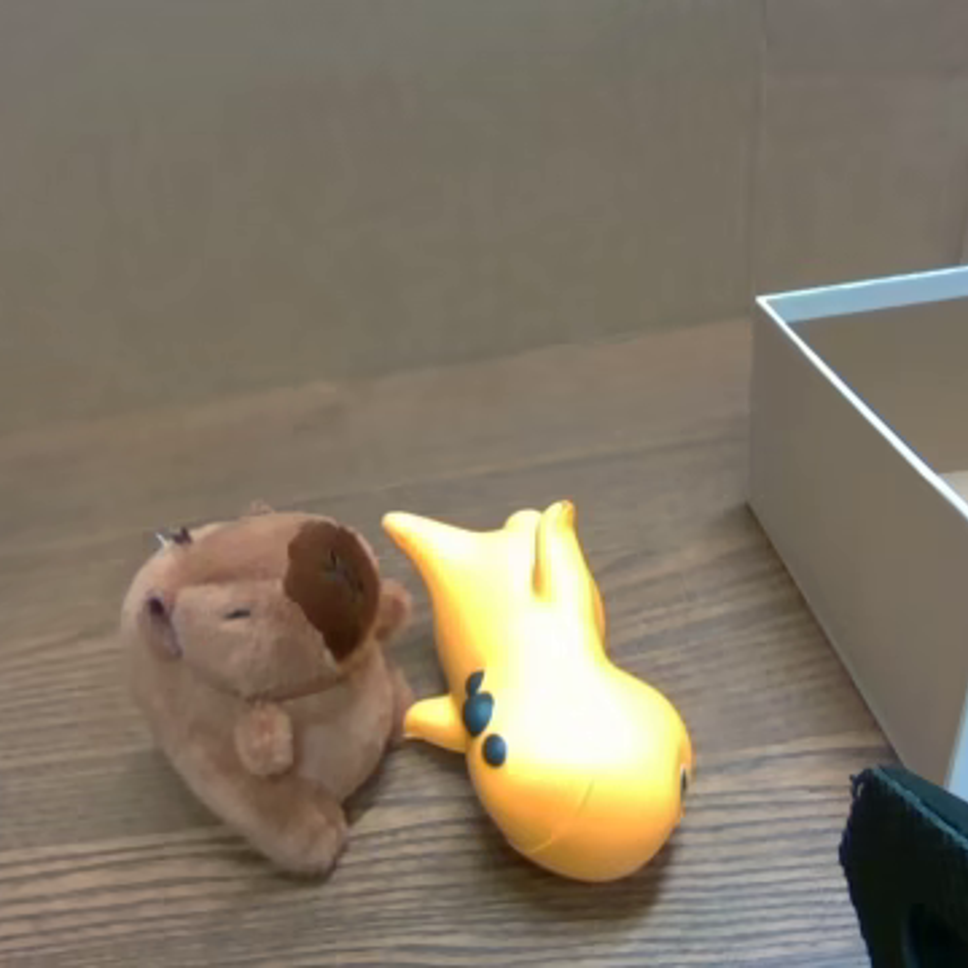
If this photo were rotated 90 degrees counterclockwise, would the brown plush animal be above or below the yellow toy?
below
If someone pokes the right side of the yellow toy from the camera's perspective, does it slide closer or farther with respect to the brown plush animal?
closer
